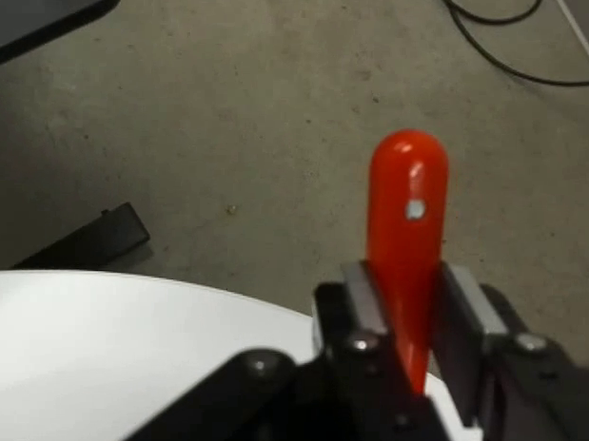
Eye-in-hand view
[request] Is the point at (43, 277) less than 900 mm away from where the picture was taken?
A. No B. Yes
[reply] B
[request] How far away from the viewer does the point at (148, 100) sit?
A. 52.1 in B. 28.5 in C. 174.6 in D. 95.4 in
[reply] A
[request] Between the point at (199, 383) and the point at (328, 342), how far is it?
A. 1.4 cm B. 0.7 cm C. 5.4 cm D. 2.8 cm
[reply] D
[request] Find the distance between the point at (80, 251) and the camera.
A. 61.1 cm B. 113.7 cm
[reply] B
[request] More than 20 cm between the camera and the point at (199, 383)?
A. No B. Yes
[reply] A
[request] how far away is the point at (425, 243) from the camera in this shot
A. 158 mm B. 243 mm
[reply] A
